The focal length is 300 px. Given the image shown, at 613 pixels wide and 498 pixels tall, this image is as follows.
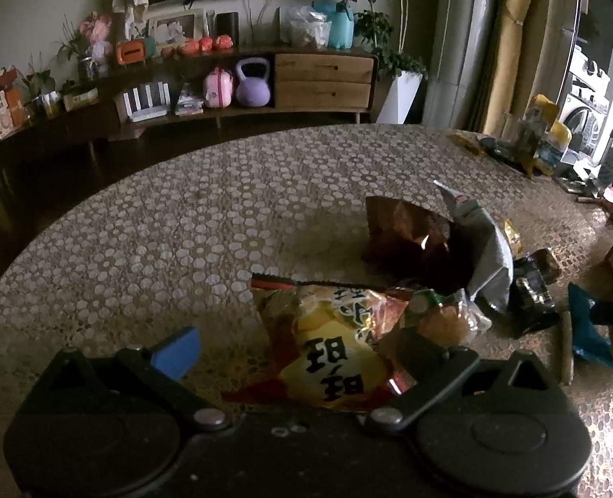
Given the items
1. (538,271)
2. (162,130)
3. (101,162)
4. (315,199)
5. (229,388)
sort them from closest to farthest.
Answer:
1. (229,388)
2. (538,271)
3. (315,199)
4. (101,162)
5. (162,130)

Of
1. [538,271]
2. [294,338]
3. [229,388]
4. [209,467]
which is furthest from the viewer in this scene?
[538,271]

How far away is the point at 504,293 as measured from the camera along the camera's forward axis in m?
0.203

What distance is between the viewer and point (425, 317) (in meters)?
0.183

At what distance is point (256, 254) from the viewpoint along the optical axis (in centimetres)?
25.8

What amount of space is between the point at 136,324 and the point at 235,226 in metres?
0.130

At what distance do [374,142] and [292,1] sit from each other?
1479 millimetres

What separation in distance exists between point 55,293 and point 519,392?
1.090 feet

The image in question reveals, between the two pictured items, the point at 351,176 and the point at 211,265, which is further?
the point at 351,176

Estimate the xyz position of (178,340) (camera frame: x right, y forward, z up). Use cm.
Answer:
(-5.3, 11.2, -3.7)

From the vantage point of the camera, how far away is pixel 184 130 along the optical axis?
60.96 inches

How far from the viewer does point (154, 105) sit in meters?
1.390

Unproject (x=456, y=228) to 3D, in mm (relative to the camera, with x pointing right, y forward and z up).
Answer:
(128, 234, 18)

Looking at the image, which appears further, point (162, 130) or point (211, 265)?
point (162, 130)

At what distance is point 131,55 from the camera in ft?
3.659

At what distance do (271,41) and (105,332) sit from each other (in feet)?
5.725

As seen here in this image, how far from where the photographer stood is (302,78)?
1307 mm

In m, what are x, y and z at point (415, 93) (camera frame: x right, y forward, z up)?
(0.654, 1.549, 0.936)

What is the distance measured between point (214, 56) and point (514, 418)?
1.587 meters

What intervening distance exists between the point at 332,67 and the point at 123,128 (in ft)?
3.782

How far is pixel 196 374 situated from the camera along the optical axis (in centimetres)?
17.8

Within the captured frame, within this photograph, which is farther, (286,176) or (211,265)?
(286,176)

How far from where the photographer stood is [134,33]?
3.571 ft
